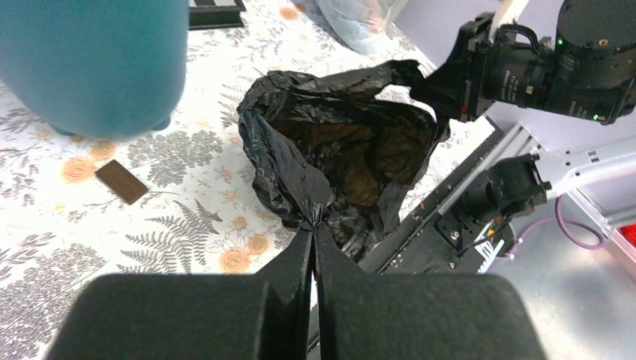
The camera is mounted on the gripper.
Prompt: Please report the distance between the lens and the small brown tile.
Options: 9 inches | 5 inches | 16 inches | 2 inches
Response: 16 inches

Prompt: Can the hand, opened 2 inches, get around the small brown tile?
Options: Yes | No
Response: Yes

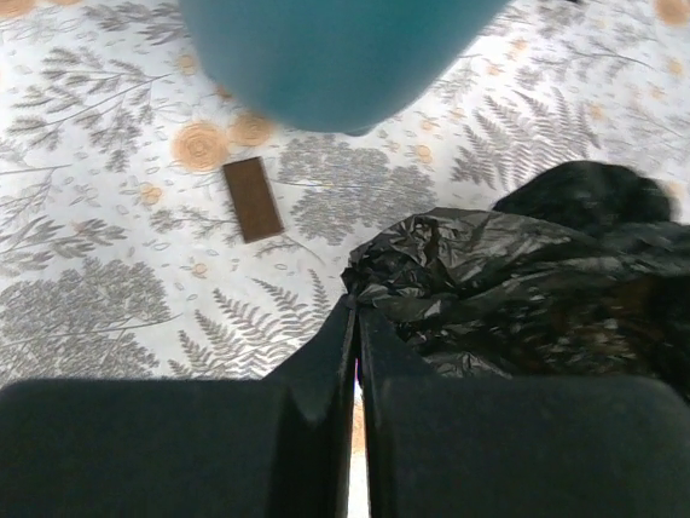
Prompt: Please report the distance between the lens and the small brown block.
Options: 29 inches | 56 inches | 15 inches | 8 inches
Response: 15 inches

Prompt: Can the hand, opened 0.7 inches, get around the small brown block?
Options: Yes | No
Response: No

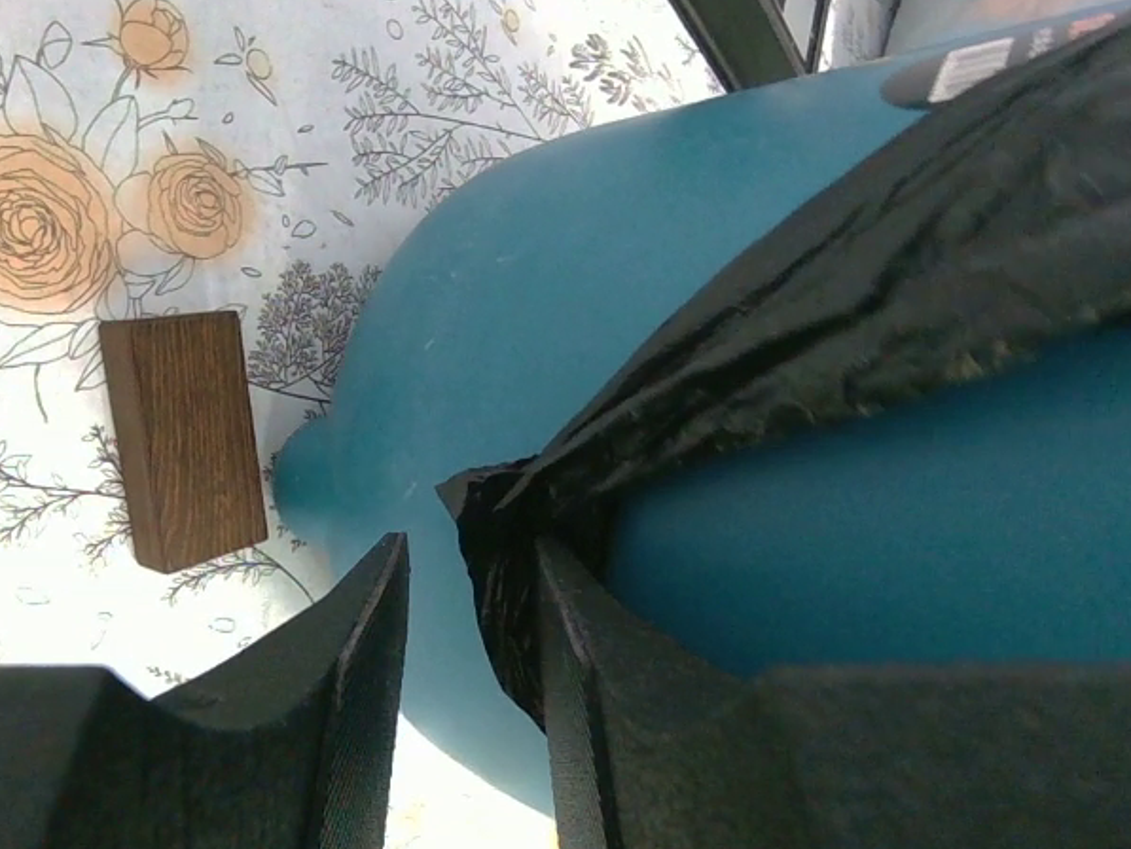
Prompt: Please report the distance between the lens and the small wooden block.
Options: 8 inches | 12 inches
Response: 8 inches

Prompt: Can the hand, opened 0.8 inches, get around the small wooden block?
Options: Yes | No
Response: No

